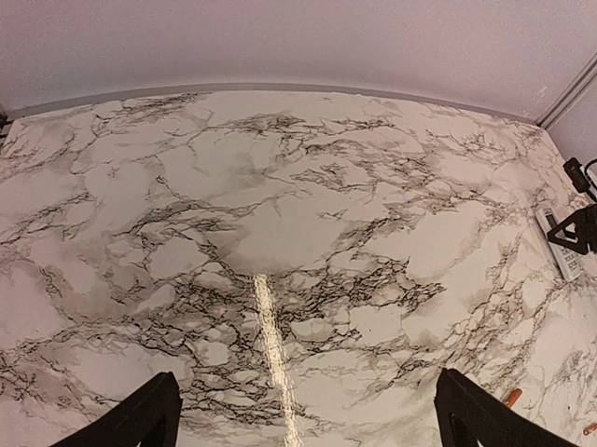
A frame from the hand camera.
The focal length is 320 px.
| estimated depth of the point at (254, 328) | 27.2 cm |
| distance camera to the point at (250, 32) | 36.9 cm |
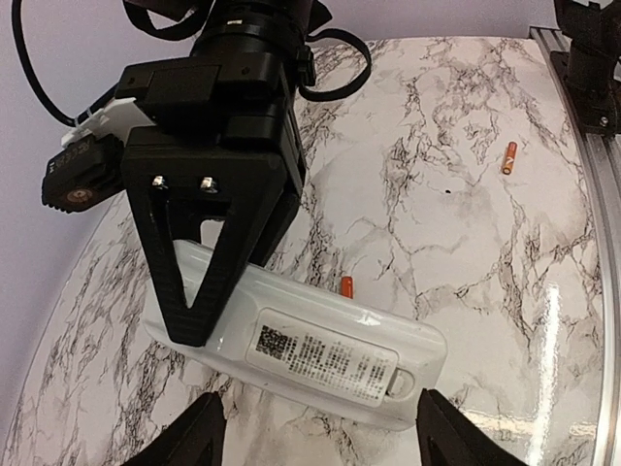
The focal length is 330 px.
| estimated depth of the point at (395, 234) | 29.9 cm |
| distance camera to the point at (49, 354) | 37.3 cm |
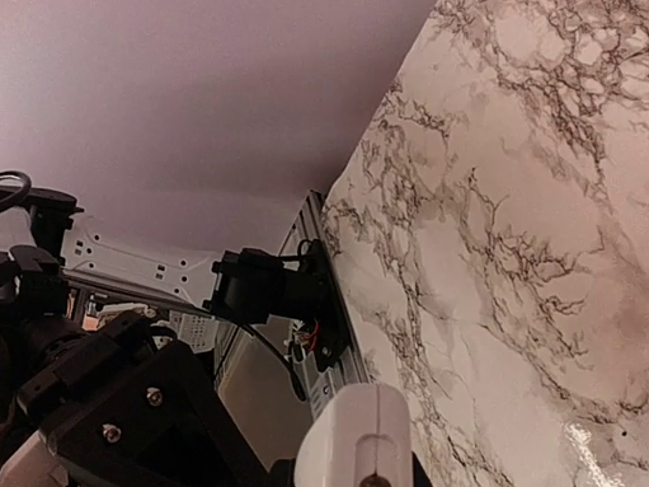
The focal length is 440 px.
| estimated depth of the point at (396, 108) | 53.2 cm |
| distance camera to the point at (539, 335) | 26.6 cm |
